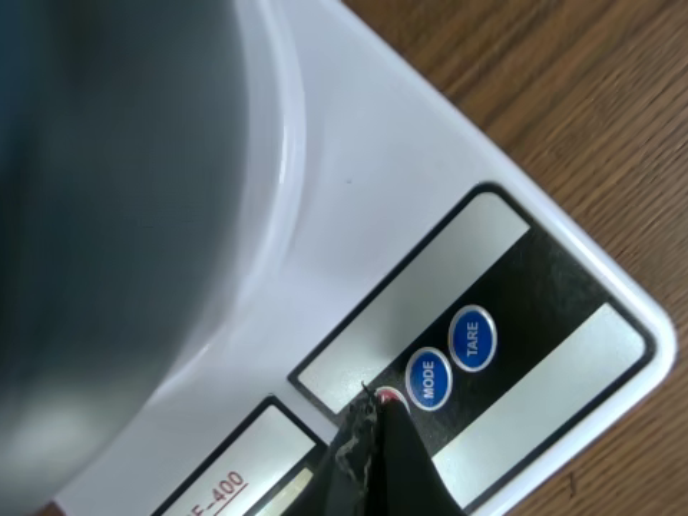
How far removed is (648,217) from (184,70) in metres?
0.120

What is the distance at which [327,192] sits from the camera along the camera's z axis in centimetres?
11.3

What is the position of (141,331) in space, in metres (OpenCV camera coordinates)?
(-0.051, 0.019, 0.122)

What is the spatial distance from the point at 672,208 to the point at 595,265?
32 mm

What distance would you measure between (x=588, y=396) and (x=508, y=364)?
0.020 meters

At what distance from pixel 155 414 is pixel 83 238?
5.0 cm

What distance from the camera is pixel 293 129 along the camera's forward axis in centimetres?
11.2

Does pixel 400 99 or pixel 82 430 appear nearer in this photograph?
pixel 400 99

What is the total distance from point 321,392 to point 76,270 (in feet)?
0.220

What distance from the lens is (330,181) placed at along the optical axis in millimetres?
113

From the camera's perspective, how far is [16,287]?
12.2cm

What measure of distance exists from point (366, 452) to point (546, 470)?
64mm

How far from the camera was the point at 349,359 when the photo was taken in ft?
0.379

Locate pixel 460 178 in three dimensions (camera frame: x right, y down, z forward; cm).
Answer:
(2.7, -1.8, 10.5)

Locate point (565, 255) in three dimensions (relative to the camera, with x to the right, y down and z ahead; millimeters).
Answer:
(50, -1, 101)

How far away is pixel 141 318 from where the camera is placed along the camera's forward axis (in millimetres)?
121

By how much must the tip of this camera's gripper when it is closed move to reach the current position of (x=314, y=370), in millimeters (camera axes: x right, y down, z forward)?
(-15, -6, 23)

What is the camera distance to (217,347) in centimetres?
12.4

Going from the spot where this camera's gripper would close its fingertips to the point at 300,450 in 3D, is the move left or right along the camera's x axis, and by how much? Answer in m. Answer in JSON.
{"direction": "left", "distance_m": 0.019}

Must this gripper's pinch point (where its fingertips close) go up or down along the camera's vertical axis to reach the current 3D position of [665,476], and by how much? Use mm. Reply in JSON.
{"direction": "down", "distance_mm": 23}

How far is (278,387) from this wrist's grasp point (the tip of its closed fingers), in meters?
0.036

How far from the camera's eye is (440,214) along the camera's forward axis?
0.351 ft

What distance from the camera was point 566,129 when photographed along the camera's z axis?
0.385 ft
